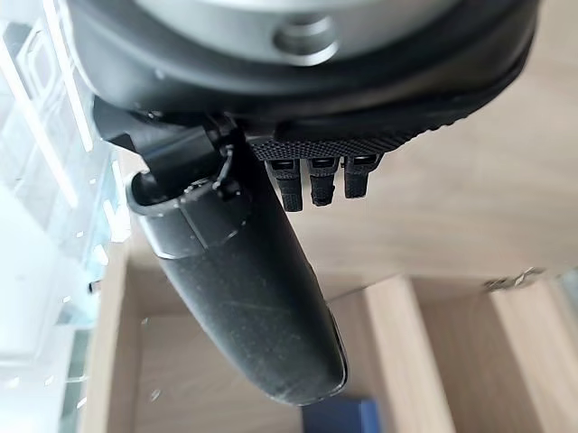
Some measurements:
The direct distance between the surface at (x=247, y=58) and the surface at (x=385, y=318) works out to 17.3 inches.
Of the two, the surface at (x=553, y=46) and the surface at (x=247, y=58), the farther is the surface at (x=553, y=46).
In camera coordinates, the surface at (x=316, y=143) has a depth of 2.8 inches.
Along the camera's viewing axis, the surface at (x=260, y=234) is 2.6 inches out.
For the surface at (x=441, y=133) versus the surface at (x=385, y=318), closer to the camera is the surface at (x=441, y=133).
